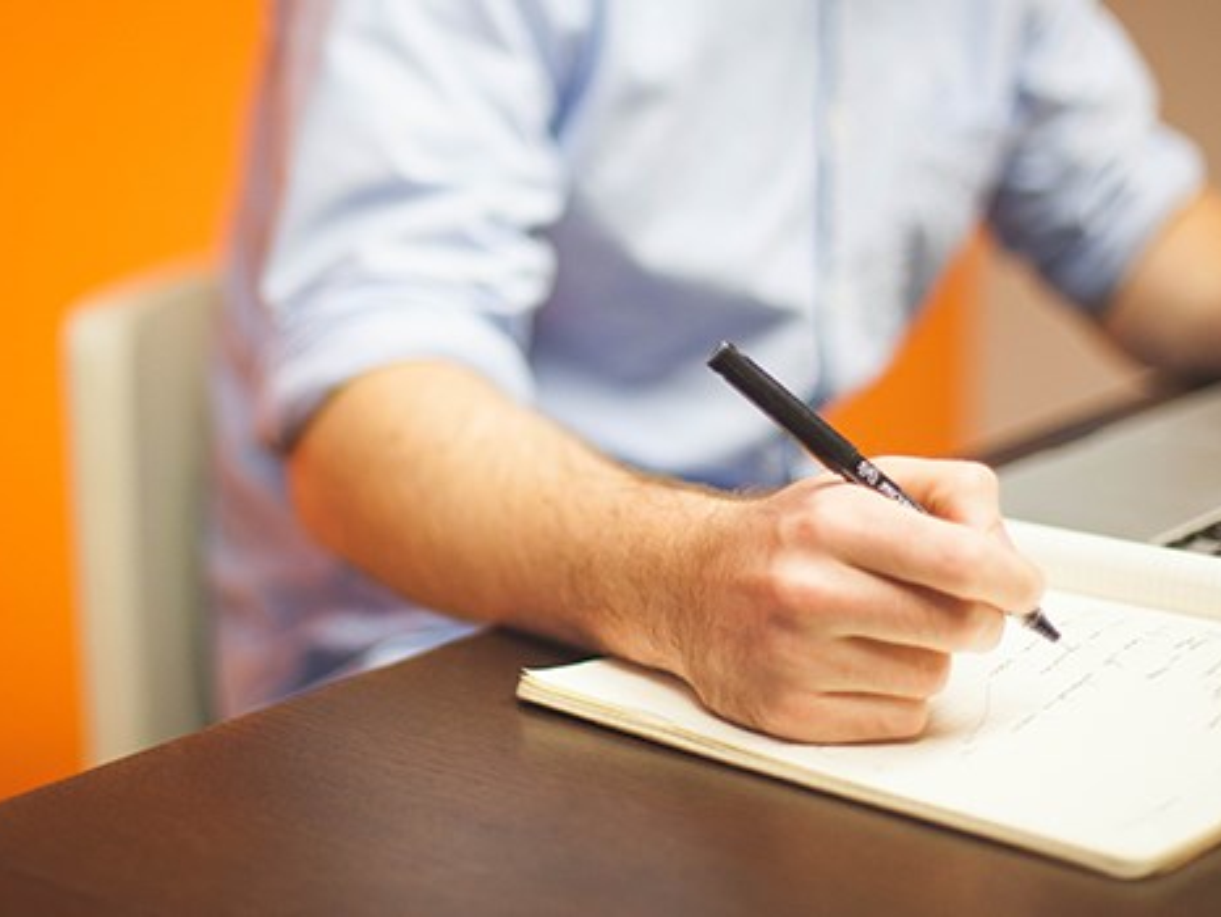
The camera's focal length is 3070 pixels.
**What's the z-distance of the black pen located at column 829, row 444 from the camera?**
38.3in

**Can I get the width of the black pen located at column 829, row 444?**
0.4in

